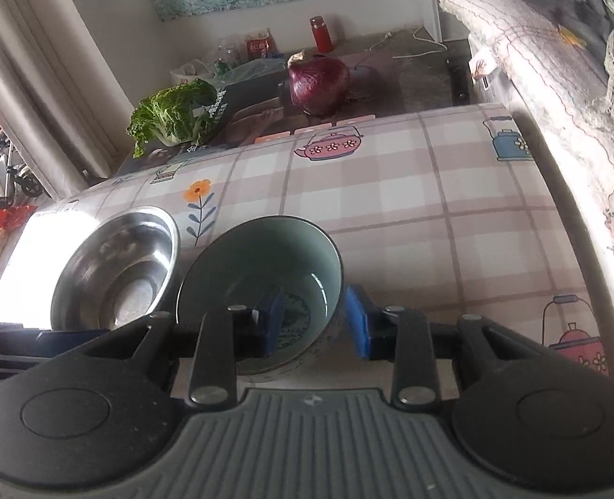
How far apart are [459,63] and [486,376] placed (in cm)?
73.7

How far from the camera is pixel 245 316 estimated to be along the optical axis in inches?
3.88

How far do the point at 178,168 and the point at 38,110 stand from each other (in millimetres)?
1393

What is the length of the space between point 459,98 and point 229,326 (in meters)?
0.767

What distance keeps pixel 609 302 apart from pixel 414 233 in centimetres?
17.3

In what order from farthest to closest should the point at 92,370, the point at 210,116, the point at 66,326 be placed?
the point at 210,116
the point at 66,326
the point at 92,370

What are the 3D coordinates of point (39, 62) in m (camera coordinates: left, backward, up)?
(1.226, -1.077, 0.797)

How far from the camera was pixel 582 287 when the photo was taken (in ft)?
0.662

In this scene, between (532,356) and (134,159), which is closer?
(532,356)

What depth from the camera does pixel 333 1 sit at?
4.992 feet

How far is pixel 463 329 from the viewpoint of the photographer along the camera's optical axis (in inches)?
3.24

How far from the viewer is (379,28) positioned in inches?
64.24

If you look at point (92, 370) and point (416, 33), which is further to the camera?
point (416, 33)

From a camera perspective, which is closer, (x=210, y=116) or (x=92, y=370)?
(x=92, y=370)

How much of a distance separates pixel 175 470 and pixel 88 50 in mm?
1821

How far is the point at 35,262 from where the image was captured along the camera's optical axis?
438 millimetres

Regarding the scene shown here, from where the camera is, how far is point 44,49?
1.119 metres

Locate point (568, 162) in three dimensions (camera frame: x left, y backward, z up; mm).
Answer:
(-230, -240, 69)

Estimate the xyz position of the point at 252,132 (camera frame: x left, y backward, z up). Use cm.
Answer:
(9.0, -54.6, 18.9)

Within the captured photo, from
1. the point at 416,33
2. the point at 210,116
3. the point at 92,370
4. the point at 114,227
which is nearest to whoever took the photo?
the point at 92,370

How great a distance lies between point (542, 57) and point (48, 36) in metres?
1.917

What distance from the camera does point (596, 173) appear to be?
0.197 m

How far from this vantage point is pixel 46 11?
1.015 metres
